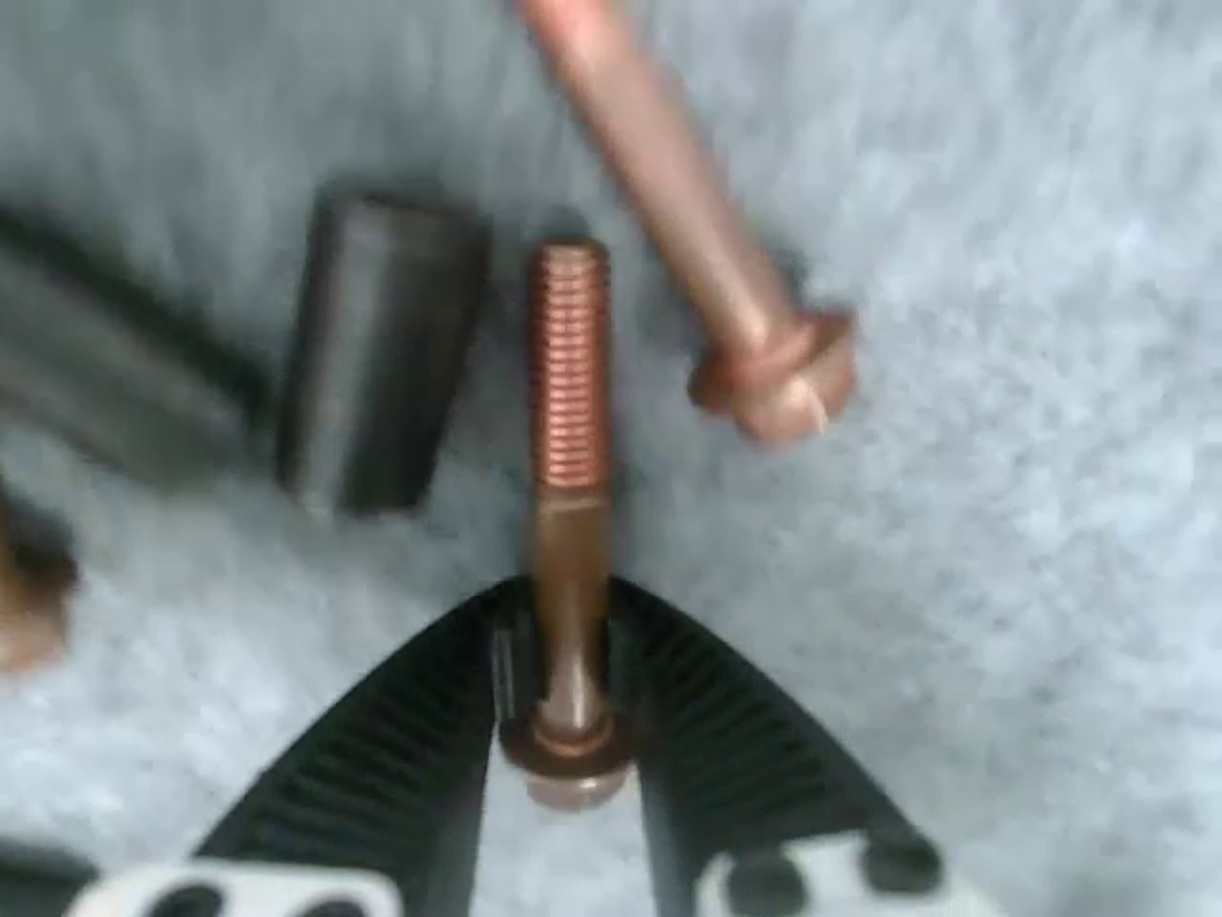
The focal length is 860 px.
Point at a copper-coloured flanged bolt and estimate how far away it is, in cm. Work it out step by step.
Location: (575, 753)
Edge pixels: (542, 246), (570, 809)
Span in pixels = √((570 - 542)² + (809 - 246)²) = 564 px
Actual span ≈ 7.1 cm
Depth = focal length × actual span / span in pixels = 860 × 7.1 / 564 = 10.8 cm
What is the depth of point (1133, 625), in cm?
14.2
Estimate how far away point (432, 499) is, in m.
0.118
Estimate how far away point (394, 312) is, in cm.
8.8
